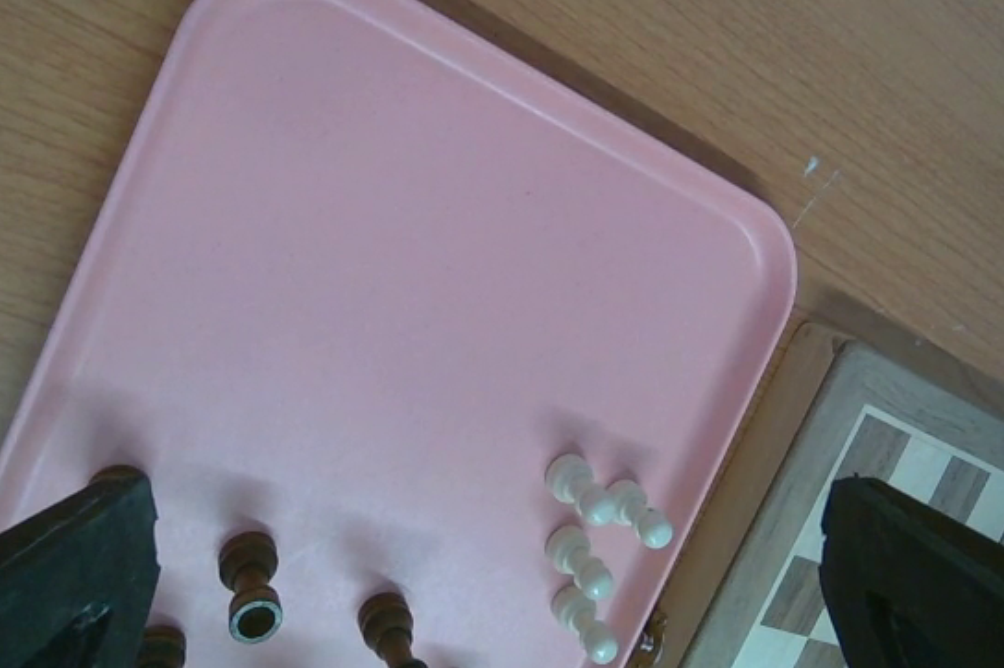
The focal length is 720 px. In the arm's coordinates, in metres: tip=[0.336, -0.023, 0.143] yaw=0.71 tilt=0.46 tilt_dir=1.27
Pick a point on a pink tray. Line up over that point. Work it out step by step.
Pink tray: pixel (386, 275)
Going straight down, the gripper lands at: (322, 301)
Gap right in the picture ≈ 0.020 m
Gap up in the picture ≈ 0.006 m
Picture right, in the arm's axes = (cos(yaw), sin(yaw)) = (cos(0.71), sin(0.71)) = (0.758, 0.652)
Picture up, in the arm's axes = (-sin(yaw), cos(yaw)) = (-0.652, 0.758)
Move = gap right × picture right + gap up × picture up = 0.020 × (0.758, 0.652) + 0.006 × (-0.652, 0.758) = (0.011, 0.018) m
Goal = tip + move = (0.336, -0.023) + (0.011, 0.018) = (0.347, -0.005) m
Length of the move = √(0.011² + 0.018²) = 0.021 m
Lined up before moving (within 0.02 m)? 0.021 ≥ 0.02, so no
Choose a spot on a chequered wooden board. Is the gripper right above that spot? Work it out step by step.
Chequered wooden board: pixel (788, 659)
Going straight down, the gripper lands at: (322, 301)
Gap right in the picture ≈ 0.174 m
Gap up in the picture ≈ -0.161 m
Picture right, in the arm's axes = (cos(yaw), sin(yaw)) = (cos(0.71), sin(0.71)) = (0.758, 0.652)
Picture up, in the arm's axes = (-sin(yaw), cos(yaw)) = (-0.652, 0.758)
Move = gap right × picture right + gap up × picture up = 0.174 × (0.758, 0.652) + (-0.161) × (-0.652, 0.758) = (0.237, -0.009) m
Goal = tip + move = (0.336, -0.023) + (0.237, -0.009) = (0.573, -0.032) m
Length of the move = √(0.237² + (-0.009)²) = 0.237 m
Lined up (within 0.02 m)? 0.237 ≥ 0.02, so no
